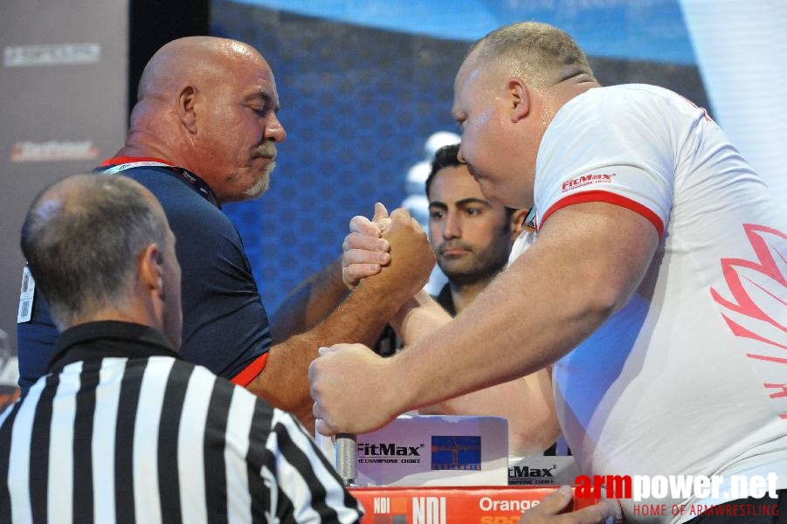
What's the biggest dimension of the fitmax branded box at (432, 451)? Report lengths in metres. approx. 0.25m
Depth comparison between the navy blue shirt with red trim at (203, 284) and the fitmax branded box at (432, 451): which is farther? the navy blue shirt with red trim
